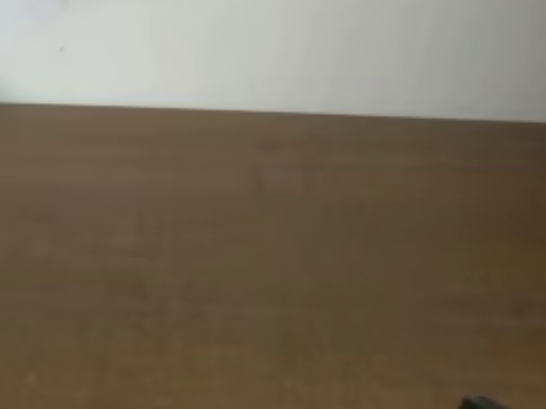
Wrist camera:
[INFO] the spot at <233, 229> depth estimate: 46 cm
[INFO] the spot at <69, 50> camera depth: 58 cm
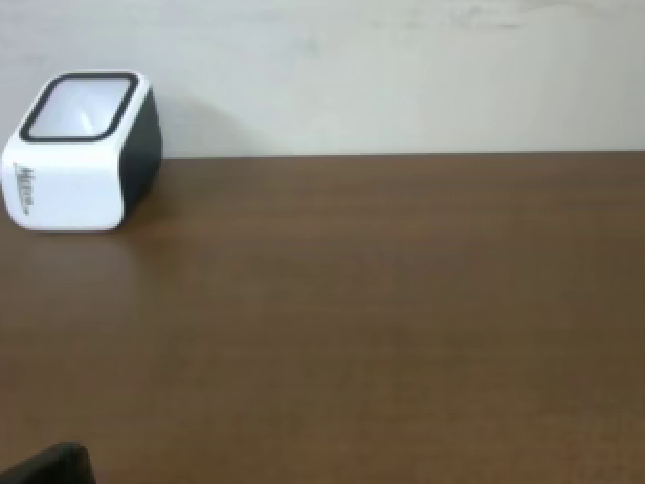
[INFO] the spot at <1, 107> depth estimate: 66 cm
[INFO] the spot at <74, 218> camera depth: 54 cm
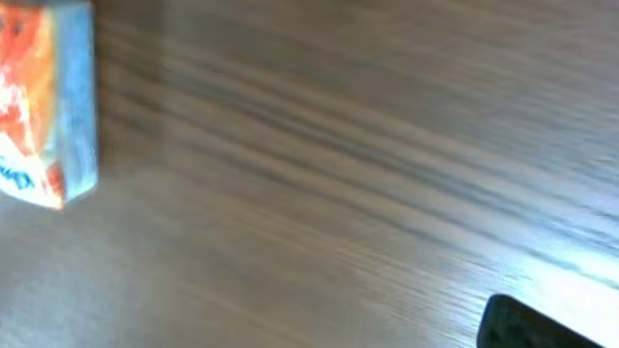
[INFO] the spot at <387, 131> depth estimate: 16 cm
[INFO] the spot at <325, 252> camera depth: 19 cm
